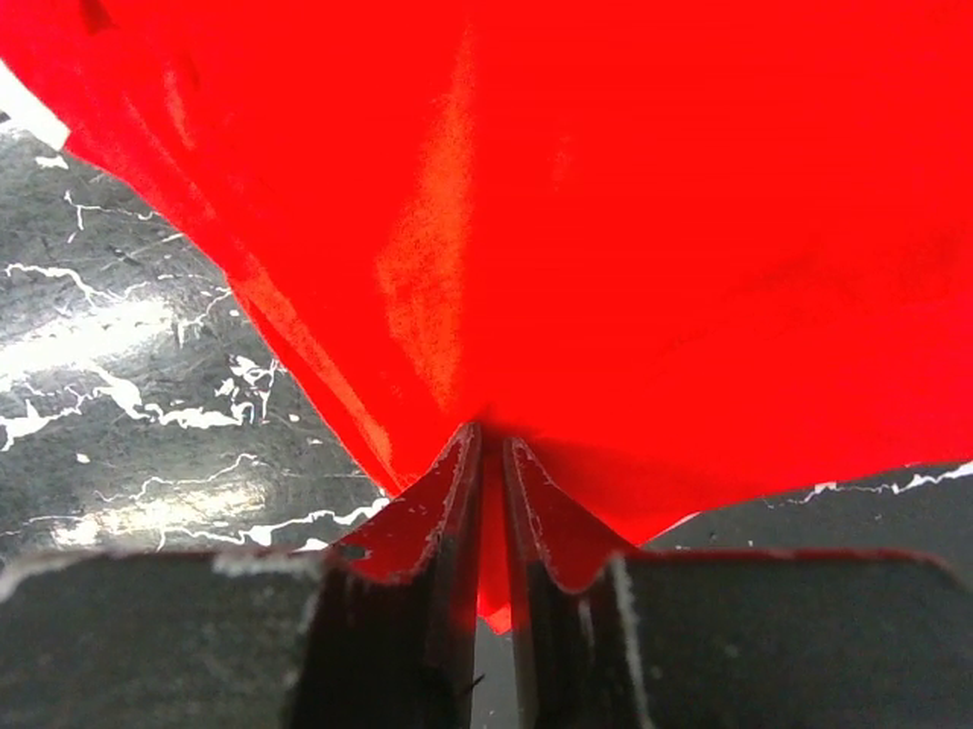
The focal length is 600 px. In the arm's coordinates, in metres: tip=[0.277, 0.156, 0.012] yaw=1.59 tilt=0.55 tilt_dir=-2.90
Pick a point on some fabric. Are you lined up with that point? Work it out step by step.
Fabric: at (649, 239)
Where the gripper would land: (485, 448)
Gap right in the image ≈ 0.036 m
Gap up in the image ≈ 0.052 m
Image right, in the arm's axes = (cos(yaw), sin(yaw)) = (cos(1.59), sin(1.59)) = (-0.019, 1.000)
Image up, in the arm's axes = (-sin(yaw), cos(yaw)) = (-1.000, -0.019)
Move = gap right * image right + gap up * image up = 0.036 * (-0.019, 1.000) + 0.052 * (-1.000, -0.019) = (-0.053, 0.035) m
Goal = tip + move = (0.277, 0.156) + (-0.053, 0.035) = (0.224, 0.191) m
Distance to move = sqrt((-0.053)^2 + 0.035^2) = 0.064 m
Lined up (within 0.02 m)? 0.064 >= 0.02, so no
